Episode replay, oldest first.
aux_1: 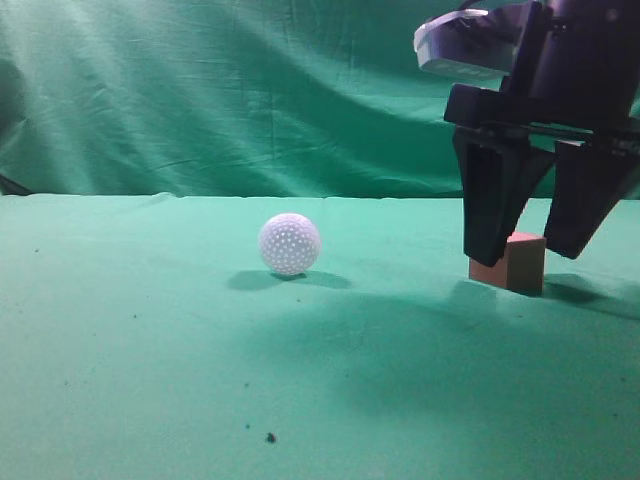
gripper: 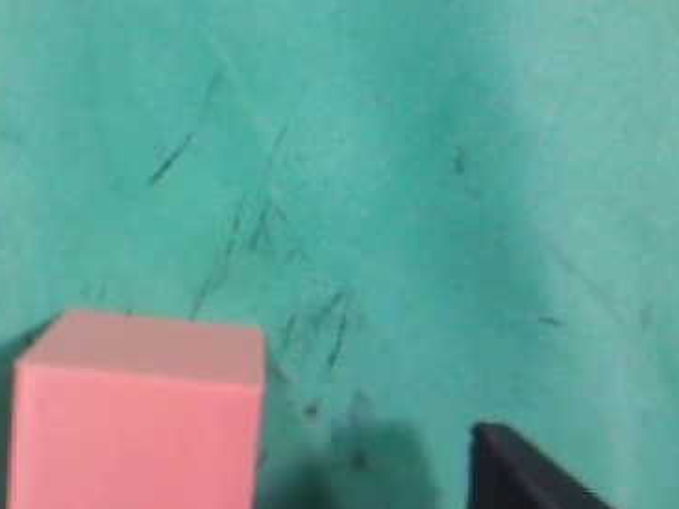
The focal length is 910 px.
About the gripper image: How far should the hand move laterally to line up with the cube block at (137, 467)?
Left 9 mm
